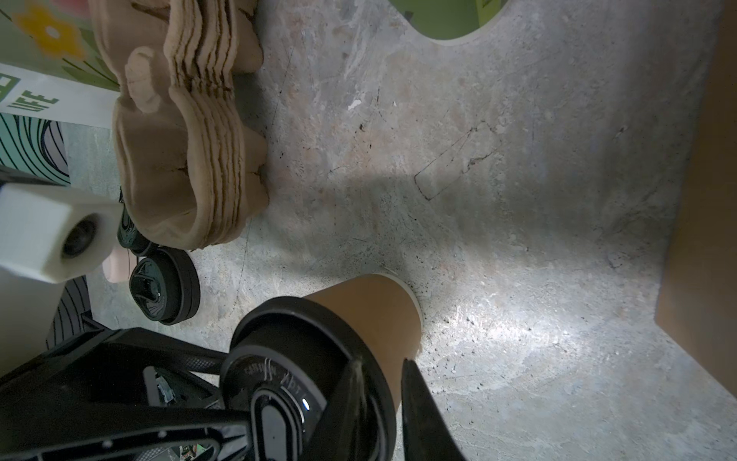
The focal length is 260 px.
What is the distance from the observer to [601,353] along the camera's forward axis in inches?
5.55

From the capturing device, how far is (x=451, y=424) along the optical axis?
0.611 ft

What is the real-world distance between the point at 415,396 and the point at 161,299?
34.6 cm

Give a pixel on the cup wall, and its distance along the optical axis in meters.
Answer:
(375, 311), 0.135 meters

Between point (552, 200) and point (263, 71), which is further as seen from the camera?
point (263, 71)

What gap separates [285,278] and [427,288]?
0.445 ft

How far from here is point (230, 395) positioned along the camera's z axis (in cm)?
11.7

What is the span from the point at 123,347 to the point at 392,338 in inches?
5.41

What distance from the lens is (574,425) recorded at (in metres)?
0.151

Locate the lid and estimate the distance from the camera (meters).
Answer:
[295, 359], 0.096 meters

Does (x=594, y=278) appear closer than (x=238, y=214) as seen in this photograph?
Yes

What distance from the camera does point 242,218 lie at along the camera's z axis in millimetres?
192

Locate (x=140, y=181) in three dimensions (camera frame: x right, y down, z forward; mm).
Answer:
(-188, -34, 204)

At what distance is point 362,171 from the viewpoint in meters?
0.192

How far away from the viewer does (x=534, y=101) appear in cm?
14.0

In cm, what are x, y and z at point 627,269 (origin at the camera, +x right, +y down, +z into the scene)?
(12.6, 2.0, 13.2)

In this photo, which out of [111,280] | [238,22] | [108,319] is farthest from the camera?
[108,319]

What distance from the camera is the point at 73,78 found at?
178 millimetres

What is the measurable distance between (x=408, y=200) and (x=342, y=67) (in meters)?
0.103
